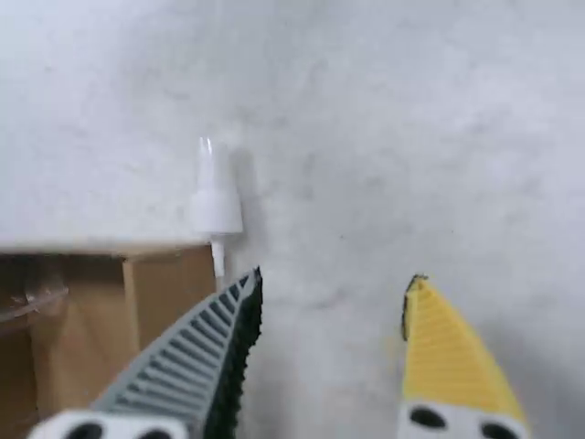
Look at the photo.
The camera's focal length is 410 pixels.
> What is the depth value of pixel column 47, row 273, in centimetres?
26.3
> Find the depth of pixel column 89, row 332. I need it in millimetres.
246
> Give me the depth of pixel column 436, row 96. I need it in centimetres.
15.8
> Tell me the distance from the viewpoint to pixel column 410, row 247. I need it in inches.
6.4
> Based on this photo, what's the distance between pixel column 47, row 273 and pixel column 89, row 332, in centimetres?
5.1
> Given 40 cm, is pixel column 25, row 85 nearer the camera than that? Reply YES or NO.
YES
